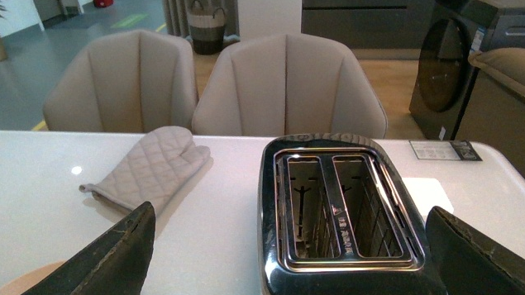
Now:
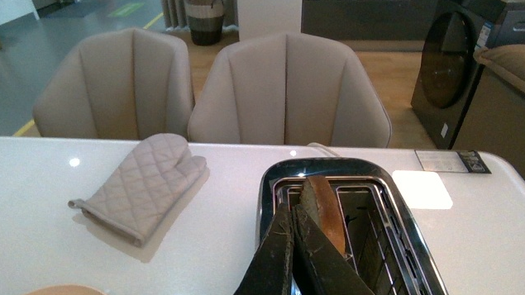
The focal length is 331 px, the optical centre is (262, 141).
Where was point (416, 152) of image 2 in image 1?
[410, 142]
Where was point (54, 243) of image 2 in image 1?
[67, 223]
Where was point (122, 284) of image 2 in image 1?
hidden
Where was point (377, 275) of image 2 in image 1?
[370, 239]
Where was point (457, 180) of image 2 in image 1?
[450, 166]
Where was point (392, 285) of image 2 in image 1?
[383, 238]
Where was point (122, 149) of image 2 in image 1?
[129, 141]
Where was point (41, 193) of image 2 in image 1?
[53, 180]
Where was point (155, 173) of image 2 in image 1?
[161, 160]
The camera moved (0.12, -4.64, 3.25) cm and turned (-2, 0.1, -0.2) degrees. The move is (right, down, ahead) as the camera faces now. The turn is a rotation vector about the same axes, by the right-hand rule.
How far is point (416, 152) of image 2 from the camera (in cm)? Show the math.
In image 1: (410, 142)
Lens distortion: small
Corrected for the turn = (410, 142) rotated by (2, -0.1, 0.2) degrees = (409, 131)
Shift in y = 131 - 152 = -21 px
Pixels from centre = 131 - 141 = -10 px
Depth = (focal length * move down - pixels from centre * move ahead) / shift = (331 * (-4.64) - (-10) * 3.25) / (-21) = (-1535.84 - (-32.5)) / (-21) = -1503.34 / (-21) = 71.6 cm
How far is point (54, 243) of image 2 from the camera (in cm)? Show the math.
In image 1: (67, 223)
Lens distortion: small
Corrected for the turn = (67, 223) rotated by (2, -0.1, 0.2) degrees = (68, 210)
Shift in y = 210 - 243 = -33 px
Pixels from centre = 210 - 141 = 69 px
Depth = (focal length * move down - pixels from centre * move ahead) / shift = (331 * (-4.64) - 69 * 3.25) / (-33) = (-1535.84 - 224.25) / (-33) = -1760.09 / (-33) = 53.3 cm
